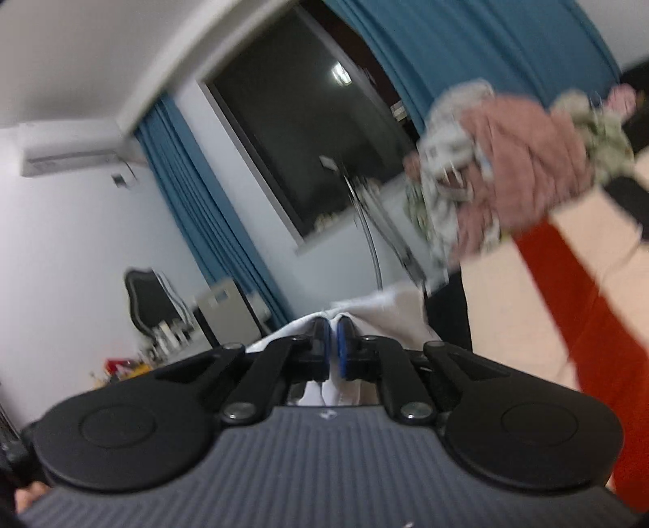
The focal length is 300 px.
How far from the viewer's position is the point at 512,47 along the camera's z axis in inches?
44.11

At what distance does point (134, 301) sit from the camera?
1.478 m

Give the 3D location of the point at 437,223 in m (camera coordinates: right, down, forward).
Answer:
(0.449, -0.121, 1.193)

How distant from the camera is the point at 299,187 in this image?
6.452ft

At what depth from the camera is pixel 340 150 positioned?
182.9cm

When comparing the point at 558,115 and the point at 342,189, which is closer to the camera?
the point at 558,115

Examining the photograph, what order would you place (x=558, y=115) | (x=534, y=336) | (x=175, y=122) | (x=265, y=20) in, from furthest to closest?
(x=175, y=122), (x=265, y=20), (x=558, y=115), (x=534, y=336)

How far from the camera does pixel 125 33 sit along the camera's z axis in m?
1.201

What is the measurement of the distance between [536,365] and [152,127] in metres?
2.648

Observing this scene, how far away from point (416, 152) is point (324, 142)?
0.589 metres

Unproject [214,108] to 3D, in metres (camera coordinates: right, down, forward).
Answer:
(-0.841, -1.057, 1.919)

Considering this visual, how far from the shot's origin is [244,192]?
200.4 centimetres

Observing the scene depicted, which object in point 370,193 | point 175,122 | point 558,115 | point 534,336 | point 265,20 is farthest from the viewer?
point 175,122

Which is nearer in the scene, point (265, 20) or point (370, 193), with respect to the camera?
point (370, 193)

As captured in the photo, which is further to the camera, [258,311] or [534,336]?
[258,311]

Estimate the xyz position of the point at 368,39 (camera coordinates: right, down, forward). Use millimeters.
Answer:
(222, -1207, 1388)

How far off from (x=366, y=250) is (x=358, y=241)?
0.070 metres

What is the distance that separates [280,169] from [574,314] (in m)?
1.930

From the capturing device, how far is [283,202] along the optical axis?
2.020 meters

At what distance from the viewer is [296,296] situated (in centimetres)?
205.9

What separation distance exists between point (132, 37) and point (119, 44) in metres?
0.099

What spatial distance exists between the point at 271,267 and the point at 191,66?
1.681 m

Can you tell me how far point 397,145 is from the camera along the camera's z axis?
170.6 cm
